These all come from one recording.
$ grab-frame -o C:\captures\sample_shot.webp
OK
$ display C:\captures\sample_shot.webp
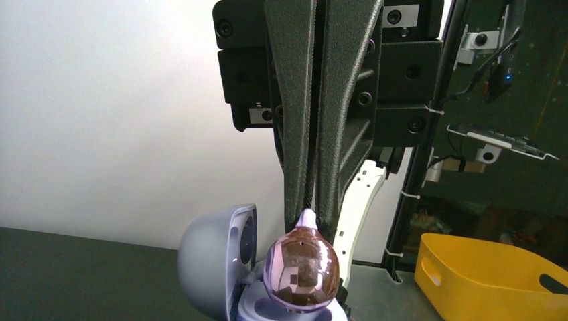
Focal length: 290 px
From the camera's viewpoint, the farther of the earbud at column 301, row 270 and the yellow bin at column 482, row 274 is the yellow bin.
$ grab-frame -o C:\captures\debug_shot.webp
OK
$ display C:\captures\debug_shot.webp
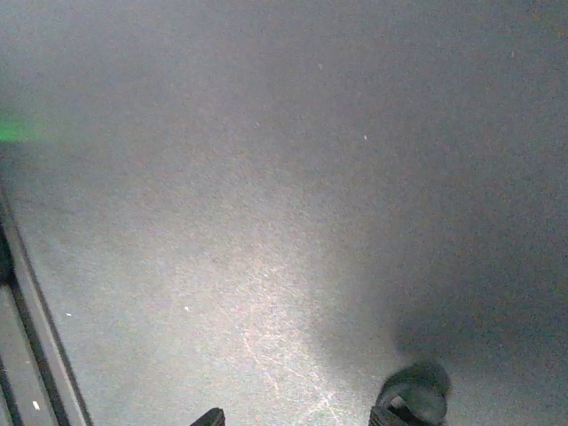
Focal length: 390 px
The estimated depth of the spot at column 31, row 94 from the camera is 0.21 meters.
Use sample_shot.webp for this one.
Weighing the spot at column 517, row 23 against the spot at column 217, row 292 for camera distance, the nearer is the spot at column 217, row 292.
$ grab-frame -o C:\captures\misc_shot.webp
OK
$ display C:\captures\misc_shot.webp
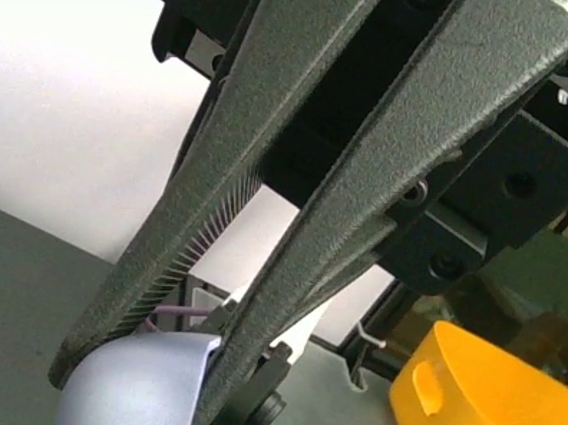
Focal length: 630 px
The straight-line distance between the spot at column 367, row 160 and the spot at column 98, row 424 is 0.06 meters.
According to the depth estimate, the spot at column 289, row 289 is 0.10 meters from the camera.
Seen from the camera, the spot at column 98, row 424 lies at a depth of 0.08 meters.
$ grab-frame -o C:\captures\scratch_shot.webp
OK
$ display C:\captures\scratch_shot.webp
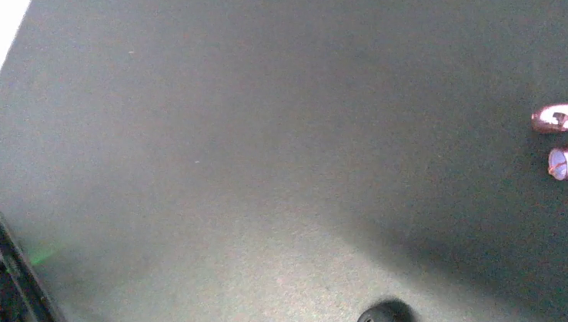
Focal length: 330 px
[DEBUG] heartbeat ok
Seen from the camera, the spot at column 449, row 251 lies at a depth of 0.14 meters.
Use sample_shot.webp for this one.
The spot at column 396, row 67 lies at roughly 0.13 meters from the camera.
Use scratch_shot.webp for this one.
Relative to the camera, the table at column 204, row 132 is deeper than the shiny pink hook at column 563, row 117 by 0.11 meters.
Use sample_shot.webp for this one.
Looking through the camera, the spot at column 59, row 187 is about 0.65 meters away.
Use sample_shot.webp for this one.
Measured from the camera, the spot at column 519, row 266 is 0.72 meters away.
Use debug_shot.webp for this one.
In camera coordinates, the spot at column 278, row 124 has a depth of 0.16 meters.
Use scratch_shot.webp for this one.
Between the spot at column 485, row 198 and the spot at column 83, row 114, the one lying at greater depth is the spot at column 83, row 114.
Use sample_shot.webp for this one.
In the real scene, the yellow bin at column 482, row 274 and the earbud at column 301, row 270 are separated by 0.86 meters, point to point.
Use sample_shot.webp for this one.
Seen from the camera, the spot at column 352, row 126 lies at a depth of 0.12 meters.
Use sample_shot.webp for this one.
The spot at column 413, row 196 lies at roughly 0.70 meters from the camera.
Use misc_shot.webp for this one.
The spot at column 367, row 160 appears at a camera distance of 0.10 meters.
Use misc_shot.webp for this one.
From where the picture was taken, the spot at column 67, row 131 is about 0.66 meters away.
